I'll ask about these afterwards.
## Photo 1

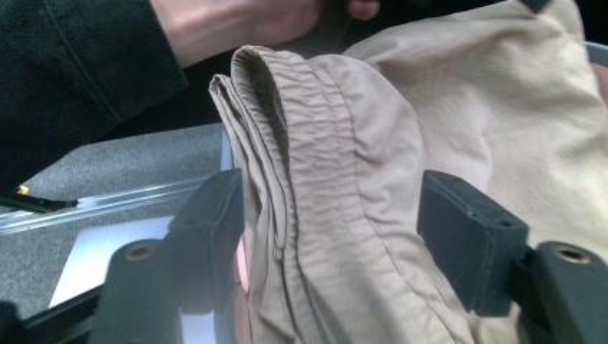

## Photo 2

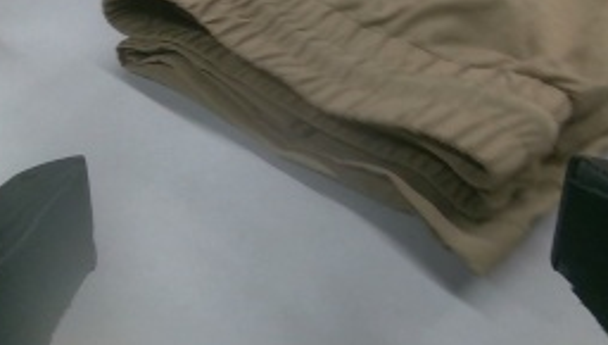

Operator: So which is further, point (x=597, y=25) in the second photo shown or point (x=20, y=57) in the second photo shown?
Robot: Point (x=20, y=57) in the second photo shown.
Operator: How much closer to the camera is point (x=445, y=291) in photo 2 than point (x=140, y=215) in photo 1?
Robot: 90.5 cm.
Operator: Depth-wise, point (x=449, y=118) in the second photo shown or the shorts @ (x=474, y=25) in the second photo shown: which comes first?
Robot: Point (x=449, y=118) in the second photo shown.
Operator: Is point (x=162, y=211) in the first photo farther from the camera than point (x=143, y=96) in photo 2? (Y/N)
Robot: Y.
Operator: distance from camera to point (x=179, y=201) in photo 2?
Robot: 18.1 cm.
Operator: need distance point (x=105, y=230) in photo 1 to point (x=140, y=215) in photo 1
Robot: 94.2 cm.
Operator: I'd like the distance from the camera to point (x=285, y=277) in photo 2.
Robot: 16.2 cm.
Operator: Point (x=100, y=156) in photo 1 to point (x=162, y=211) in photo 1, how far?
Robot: 45.1 cm.
